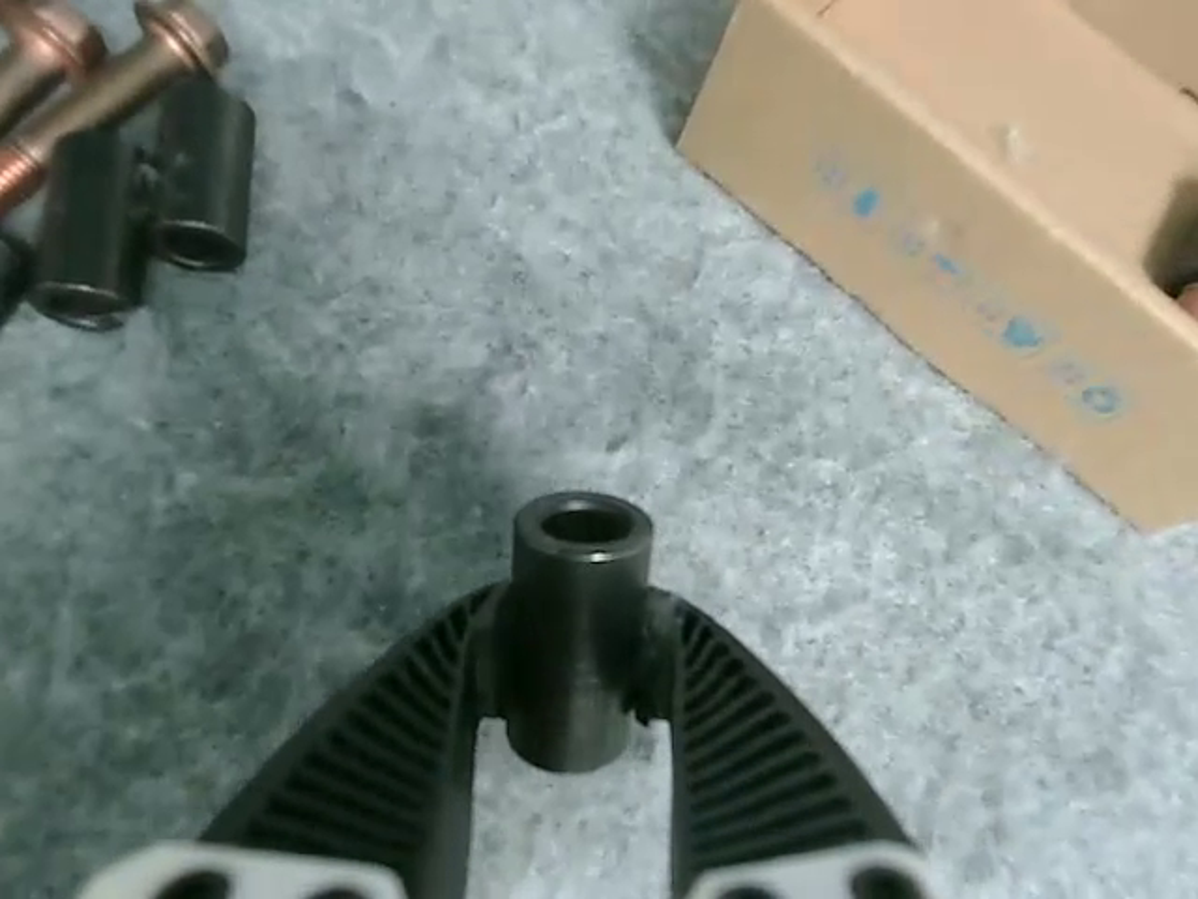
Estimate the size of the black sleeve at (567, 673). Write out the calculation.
Real size ≈ 4.0 cm
Edge pixels: (561, 772), (580, 492)
Size in the image = √((580 − 561)² + (772 − 492)²) = 281 px
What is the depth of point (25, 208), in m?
0.17
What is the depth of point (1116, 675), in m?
0.19
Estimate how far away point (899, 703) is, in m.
0.17
